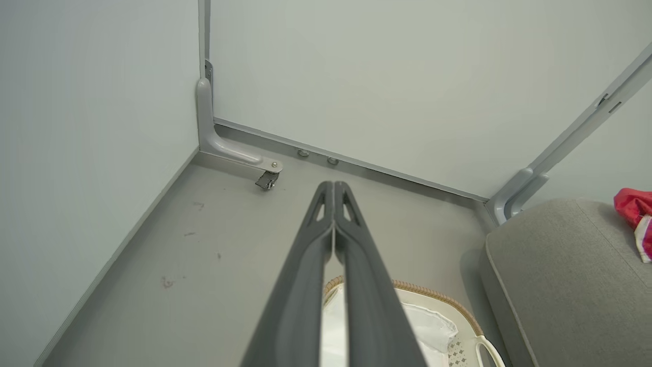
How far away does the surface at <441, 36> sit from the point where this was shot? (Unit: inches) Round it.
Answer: 21
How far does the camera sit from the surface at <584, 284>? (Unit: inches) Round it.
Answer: 16
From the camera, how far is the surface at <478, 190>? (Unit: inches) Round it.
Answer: 32
